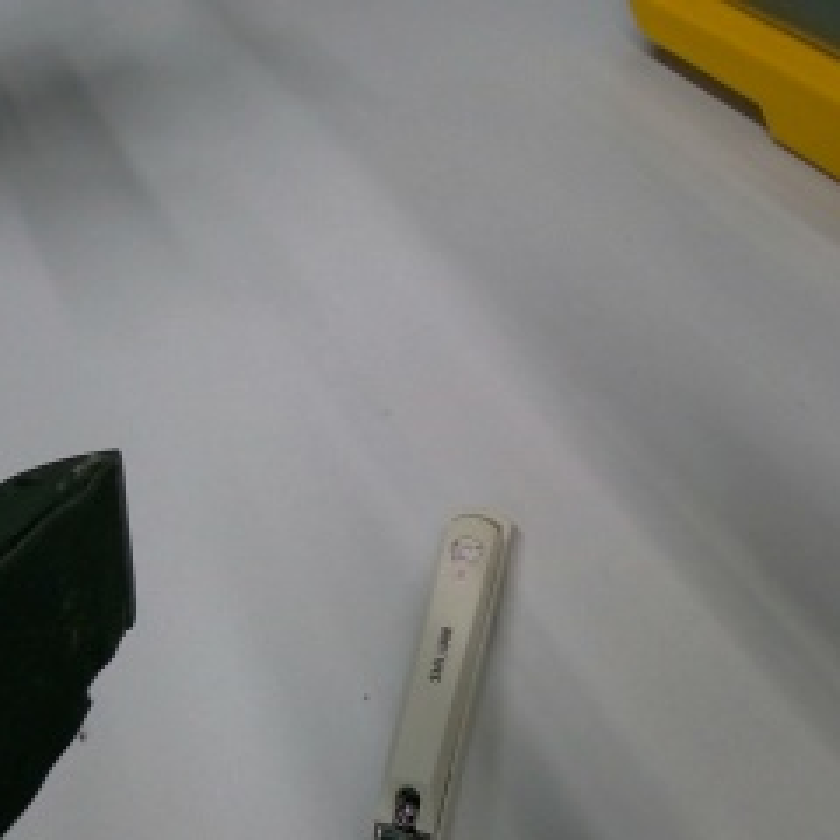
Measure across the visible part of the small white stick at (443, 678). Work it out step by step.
Actual size ≈ 1.4 cm
Edge pixels: (411, 671), (479, 687)
Size in pixels = √((479 − 411)² + (687 − 671)²) = 70 px
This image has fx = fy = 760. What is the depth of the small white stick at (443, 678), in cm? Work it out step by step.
Depth = focal length × actual size ÷ size in pixels = 760 × 1.4 ÷ 70 = 15.2 cm
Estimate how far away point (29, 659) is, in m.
0.07
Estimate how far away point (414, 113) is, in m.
0.28
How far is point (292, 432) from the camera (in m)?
0.20
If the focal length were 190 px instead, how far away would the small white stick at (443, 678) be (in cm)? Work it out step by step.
Depth = focal length × actual size ÷ size in pixels = 190 × 1.4 ÷ 70 = 3.8 cm
